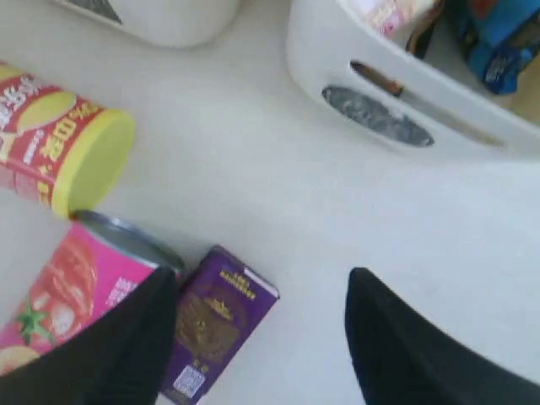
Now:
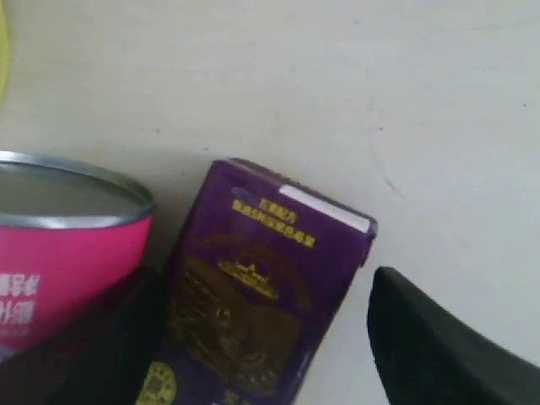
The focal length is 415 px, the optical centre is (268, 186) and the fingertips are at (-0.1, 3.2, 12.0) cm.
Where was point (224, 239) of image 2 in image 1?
[210, 287]
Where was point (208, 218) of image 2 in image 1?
[208, 276]
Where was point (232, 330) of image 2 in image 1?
[204, 331]
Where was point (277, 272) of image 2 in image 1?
[234, 307]
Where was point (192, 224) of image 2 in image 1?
[197, 277]
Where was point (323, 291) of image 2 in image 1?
[251, 320]
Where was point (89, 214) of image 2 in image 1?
[156, 262]
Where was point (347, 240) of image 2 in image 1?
[267, 299]
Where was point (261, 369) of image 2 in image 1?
[216, 350]
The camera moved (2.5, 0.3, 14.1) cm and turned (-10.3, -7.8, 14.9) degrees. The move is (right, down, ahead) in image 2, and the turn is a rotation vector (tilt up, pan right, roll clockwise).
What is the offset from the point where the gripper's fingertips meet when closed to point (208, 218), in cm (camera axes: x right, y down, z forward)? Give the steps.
In image 1: (208, 276)
Lens distortion: small
Corrected for the turn = (208, 276) rotated by (10.3, 7.8, -14.9) degrees = (280, 205)
Disparity in x = 280 - 208 = 72 px
Pixels from centre = 280 - 268 = 12 px
Depth = (focal length × move right - pixels from centre × move ahead) / disparity = (415 × 2.5 - 12 × 14.1) / 72 = (1037.5 - 169.2) / 72 = 868.3 / 72 = 12.1 cm
Right of the camera = (x - centre x) × depth / focal length = (208 - 268) × 12.1 / 415 = -1.7 cm
Down from the camera = (y - centre y) × depth / focal length = (218 - 186) × 12.1 / 415 = 0.9 cm
Offset = (right, down, depth) - fingertips = (-1.7, 0.9, 12.1) - (-0.1, 3.2, 12.0) = (-1.6, -2.3, 0.1) cm
Between the fingers? no
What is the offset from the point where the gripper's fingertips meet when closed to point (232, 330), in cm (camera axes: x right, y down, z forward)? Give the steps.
In image 1: (204, 331)
Lens distortion: small
Corrected for the turn = (204, 331) rotated by (10.3, 7.8, -14.9) degrees = (290, 255)
Disparity in y = 255 - 330 = -75 px
Pixels from centre = 255 - 186 = 69 px
Depth = (focal length × move down - pixels from centre × move ahead) / disparity = (415 × 0.3 - 69 × 14.1) / (-75) = (124.5 - 972.9) / (-75) = -848.4 / (-75) = 11.3 cm
Right of the camera = (x - centre x) × depth / focal length = (232 - 268) × 11.3 / 415 = -1.0 cm
Down from the camera = (y - centre y) × depth / focal length = (330 - 186) × 11.3 / 415 = 3.9 cm
Offset = (right, down, depth) - fingertips = (-1.0, 3.9, 11.3) - (-0.1, 3.2, 12.0) = (-0.9, 0.7, -0.7) cm
Between the fingers? yes
